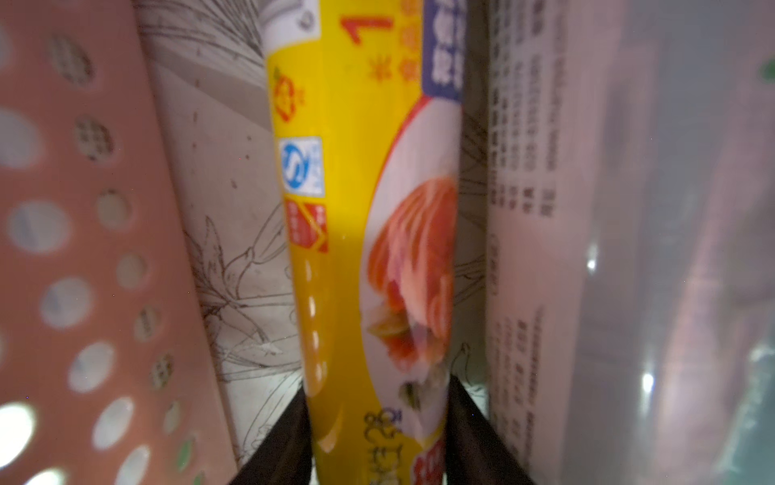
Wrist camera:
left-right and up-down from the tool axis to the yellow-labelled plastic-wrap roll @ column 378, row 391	left: 0.1 centimetres, then up: 3.4 centimetres
